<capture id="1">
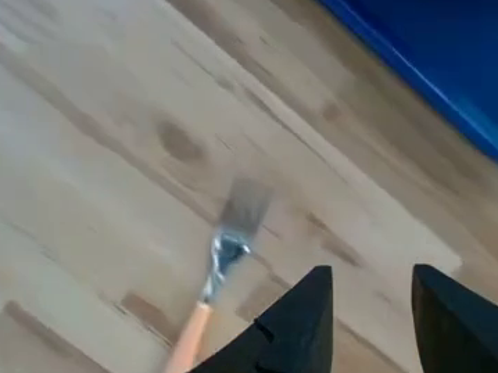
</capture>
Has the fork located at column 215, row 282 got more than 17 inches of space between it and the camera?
No
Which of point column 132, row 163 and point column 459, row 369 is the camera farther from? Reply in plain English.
Point column 132, row 163 is farther.
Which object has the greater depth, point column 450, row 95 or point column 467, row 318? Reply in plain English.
That's point column 450, row 95.
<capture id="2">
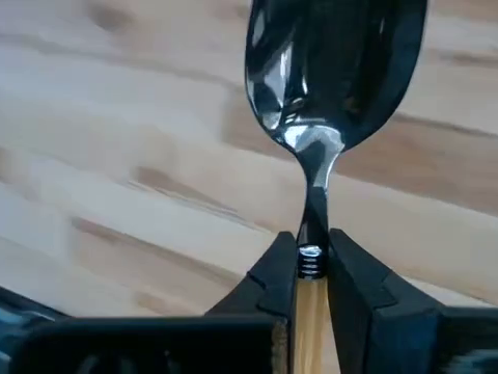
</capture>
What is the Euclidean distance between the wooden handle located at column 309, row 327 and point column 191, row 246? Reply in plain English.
The distance is about 6.3 inches.
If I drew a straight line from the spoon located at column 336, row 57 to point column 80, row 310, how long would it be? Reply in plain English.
I get 12.2 inches.
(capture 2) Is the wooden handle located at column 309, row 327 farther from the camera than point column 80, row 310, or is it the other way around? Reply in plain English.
Point column 80, row 310 sits farther back.
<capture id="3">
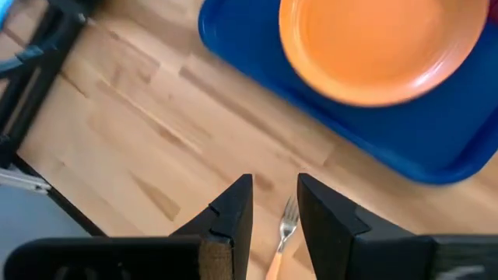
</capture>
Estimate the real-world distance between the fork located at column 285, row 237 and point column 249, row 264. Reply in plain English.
I get 2.9 inches.
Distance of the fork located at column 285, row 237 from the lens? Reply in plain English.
15.3 inches from the camera.
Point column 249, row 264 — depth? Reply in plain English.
It's about 15.7 inches away.
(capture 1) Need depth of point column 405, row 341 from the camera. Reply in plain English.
12.0 inches.
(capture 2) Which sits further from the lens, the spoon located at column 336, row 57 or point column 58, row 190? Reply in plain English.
Point column 58, row 190 is the farther one.
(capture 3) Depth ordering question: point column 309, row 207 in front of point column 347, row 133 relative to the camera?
Yes
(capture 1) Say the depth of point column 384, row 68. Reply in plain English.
Point column 384, row 68 sits about 11.4 inches away.
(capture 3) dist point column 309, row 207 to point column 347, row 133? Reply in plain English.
About 11.1 inches, straight-line.
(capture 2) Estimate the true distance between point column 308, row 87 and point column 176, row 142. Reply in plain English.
approx 6.4 inches
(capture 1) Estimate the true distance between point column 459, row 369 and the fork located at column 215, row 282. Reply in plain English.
Best guess: 10.0 inches.
